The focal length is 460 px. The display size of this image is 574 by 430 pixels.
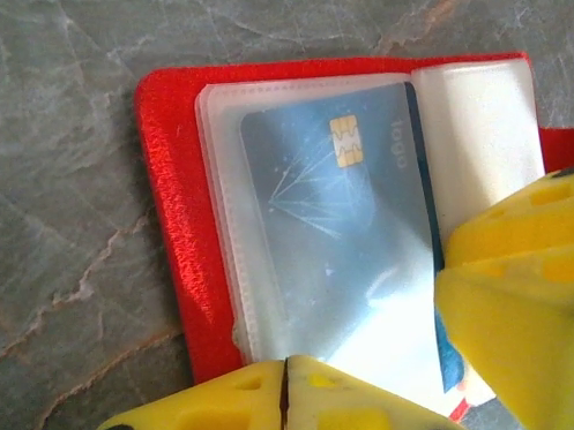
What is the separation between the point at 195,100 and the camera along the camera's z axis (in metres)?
0.086

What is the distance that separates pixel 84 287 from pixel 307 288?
0.148ft

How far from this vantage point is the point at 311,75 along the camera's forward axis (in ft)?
0.335

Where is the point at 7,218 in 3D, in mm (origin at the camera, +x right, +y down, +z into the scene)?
(-45, 1, 72)

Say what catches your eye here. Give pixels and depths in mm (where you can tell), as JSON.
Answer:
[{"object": "clear sleeve", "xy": [216, 190]}, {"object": "wallet", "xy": [170, 226], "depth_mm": 83}, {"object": "dark blue card", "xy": [332, 215], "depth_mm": 102}]

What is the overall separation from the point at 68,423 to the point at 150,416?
2.0 cm

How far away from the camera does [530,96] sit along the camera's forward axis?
6.19 inches

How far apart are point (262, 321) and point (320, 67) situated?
0.192 feet

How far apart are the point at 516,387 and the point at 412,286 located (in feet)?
0.113

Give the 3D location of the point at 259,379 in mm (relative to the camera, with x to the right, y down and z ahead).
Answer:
(-5, 29, 80)

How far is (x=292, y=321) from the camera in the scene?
0.317 ft

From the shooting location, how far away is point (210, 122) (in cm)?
8.6

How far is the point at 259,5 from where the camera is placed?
10.4 centimetres

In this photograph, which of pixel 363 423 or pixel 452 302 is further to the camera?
pixel 452 302

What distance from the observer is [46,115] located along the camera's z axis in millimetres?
76

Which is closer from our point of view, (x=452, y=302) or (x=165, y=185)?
(x=165, y=185)

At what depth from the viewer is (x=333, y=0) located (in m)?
0.118

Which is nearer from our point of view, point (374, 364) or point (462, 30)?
point (374, 364)
